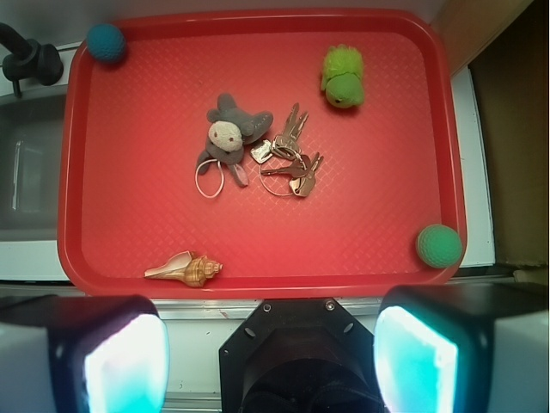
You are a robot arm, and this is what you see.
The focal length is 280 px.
Operator: Pixel (201, 378) — depth?
Robot: About 0.293 metres from the camera.
Operator: Need depth of pixel (373, 92) from the camera.
Robot: It's roughly 0.307 metres from the lens.
Operator: dist pixel (373, 92) to pixel (142, 106)?
Robot: Straight line: 0.258 metres.
Operator: Give an estimate of the distance between pixel (187, 39) and pixel (279, 66).
Robot: Close to 0.112 metres.
Operator: how far away is pixel (187, 39) from the camera in this shot
Robot: It's about 0.316 metres away.
Operator: what depth is pixel (279, 66) at
Robot: 0.311 metres from the camera.
